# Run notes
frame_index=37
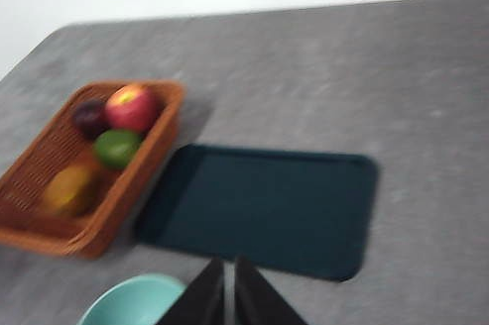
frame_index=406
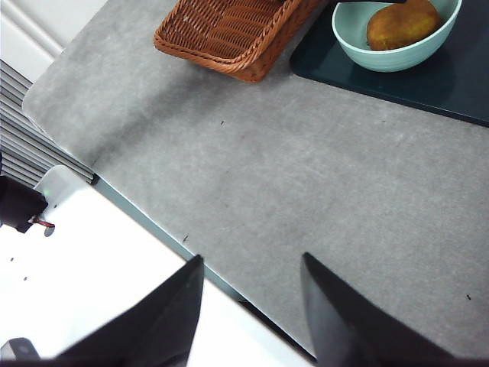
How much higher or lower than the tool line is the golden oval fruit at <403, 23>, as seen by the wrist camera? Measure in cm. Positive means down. -9.5
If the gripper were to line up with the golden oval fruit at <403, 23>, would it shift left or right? right
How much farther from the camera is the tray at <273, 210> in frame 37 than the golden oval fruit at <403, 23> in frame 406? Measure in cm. 15.8
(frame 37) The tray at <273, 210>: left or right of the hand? right
